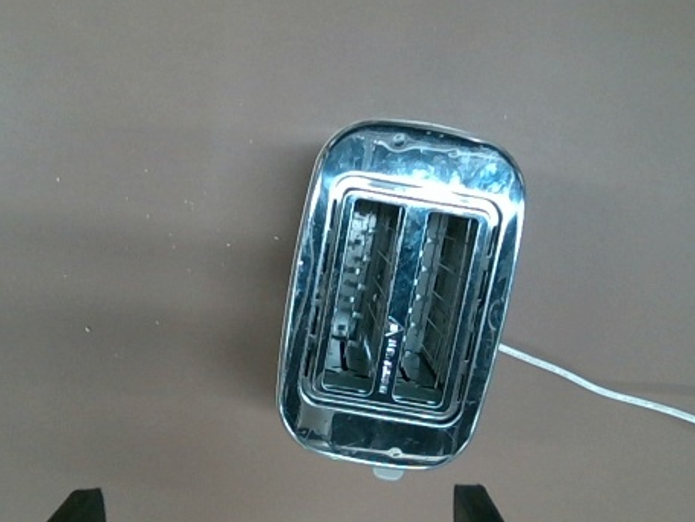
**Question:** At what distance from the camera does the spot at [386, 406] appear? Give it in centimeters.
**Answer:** about 43.6 centimeters

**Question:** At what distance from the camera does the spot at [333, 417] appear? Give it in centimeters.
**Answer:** about 43.3 centimeters

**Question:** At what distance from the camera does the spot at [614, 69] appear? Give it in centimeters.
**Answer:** about 58.7 centimeters

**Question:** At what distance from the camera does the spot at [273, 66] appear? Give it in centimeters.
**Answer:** about 57.7 centimeters

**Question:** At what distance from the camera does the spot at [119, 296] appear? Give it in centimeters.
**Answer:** about 59.4 centimeters

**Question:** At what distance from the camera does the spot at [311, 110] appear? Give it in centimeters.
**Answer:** about 58.2 centimeters

